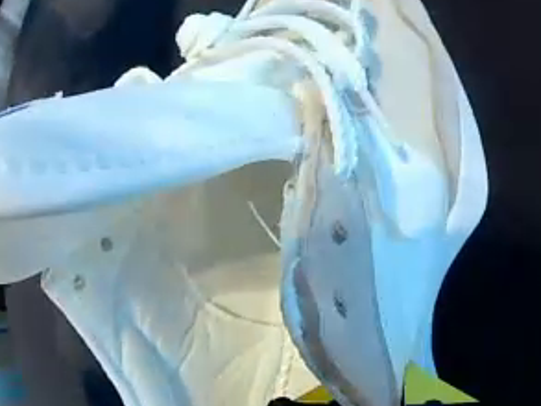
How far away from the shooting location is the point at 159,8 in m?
0.32

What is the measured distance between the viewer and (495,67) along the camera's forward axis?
17.2cm

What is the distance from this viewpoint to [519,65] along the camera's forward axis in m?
0.17

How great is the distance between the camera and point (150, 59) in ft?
1.01

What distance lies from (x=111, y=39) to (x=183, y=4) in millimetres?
100

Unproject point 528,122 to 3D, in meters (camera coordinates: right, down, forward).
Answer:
(0.126, -0.043, 0.160)

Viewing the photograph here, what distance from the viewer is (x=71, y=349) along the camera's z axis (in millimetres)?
315

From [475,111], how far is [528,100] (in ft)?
0.10

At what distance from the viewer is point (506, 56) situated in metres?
0.17

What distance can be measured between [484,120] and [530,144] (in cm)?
2.7

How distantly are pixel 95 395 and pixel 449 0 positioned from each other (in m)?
0.40

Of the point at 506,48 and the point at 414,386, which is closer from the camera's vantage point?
the point at 414,386

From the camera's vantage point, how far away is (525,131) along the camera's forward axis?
161 millimetres

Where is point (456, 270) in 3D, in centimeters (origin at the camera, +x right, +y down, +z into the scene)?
(8.9, 3.3, 16.9)

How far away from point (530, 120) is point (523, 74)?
0.03 metres

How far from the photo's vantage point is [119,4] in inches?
14.33

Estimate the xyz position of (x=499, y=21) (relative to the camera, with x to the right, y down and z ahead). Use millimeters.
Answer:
(121, -107, 174)

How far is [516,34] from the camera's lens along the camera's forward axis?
0.553 ft

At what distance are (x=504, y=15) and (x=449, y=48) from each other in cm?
4.1
